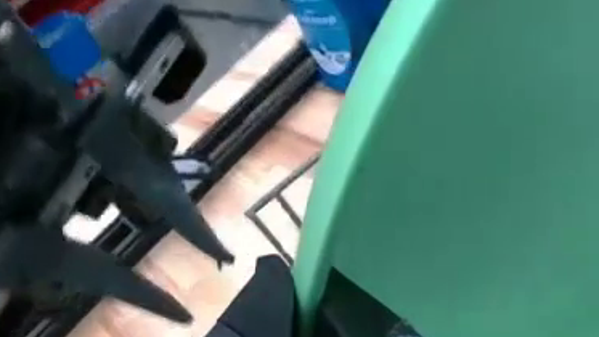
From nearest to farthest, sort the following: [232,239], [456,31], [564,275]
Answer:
[456,31], [564,275], [232,239]

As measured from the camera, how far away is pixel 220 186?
631 millimetres

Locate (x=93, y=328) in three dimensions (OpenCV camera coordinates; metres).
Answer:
(-0.229, 0.178, 0.551)

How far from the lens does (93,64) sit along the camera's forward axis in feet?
7.847

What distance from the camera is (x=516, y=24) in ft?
0.318

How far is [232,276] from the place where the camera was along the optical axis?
52.6cm

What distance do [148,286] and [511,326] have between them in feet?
0.457

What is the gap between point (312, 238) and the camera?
8.6 centimetres

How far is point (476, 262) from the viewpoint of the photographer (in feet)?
0.409

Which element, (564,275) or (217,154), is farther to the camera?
(217,154)

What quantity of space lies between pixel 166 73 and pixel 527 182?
0.556 ft

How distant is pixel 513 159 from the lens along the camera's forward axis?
0.377 feet

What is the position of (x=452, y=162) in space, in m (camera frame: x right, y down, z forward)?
(0.030, -0.001, 0.108)

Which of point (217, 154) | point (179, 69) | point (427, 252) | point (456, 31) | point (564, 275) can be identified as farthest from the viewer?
point (217, 154)

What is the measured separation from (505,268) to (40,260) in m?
0.174

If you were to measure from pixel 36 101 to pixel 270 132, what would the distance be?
473 mm

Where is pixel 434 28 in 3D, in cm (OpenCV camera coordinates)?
(1.8, -1.9, 7.3)

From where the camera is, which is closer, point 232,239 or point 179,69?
point 179,69

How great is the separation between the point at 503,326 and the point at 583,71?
0.066 meters

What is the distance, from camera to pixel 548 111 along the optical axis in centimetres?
11.2

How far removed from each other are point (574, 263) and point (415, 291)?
0.047 metres

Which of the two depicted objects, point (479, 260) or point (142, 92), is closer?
point (479, 260)

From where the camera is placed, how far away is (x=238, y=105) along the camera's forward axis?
0.705 metres
